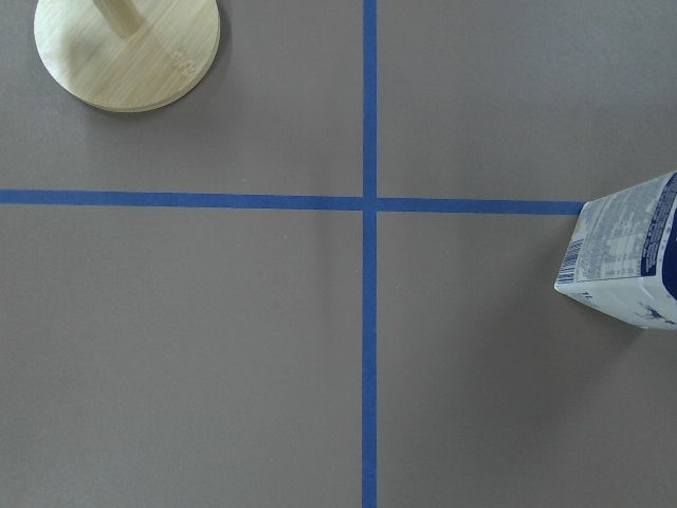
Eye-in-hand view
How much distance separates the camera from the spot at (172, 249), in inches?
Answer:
Approximately 13.6 inches.
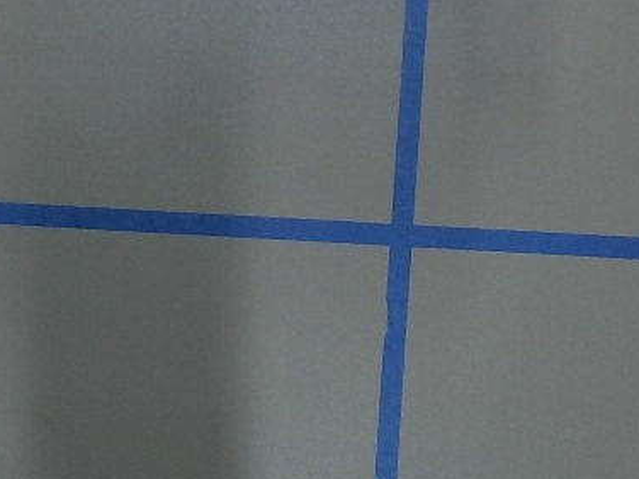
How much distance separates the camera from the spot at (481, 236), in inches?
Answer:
Approximately 14.1 inches.
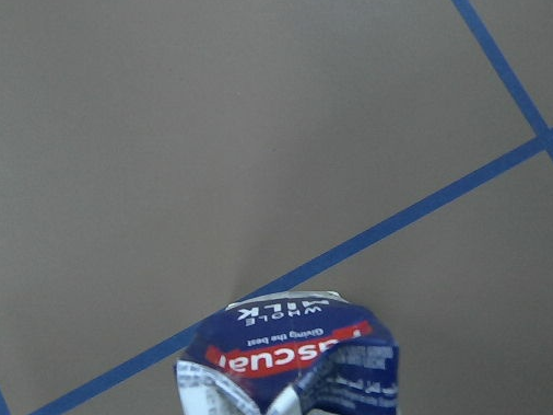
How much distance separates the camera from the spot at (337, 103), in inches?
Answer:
Approximately 13.7 inches.
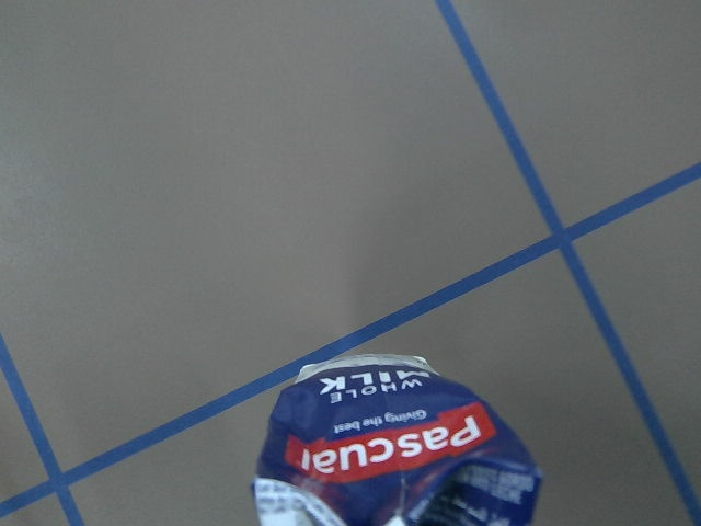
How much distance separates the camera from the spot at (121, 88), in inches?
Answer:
Approximately 14.9 inches.
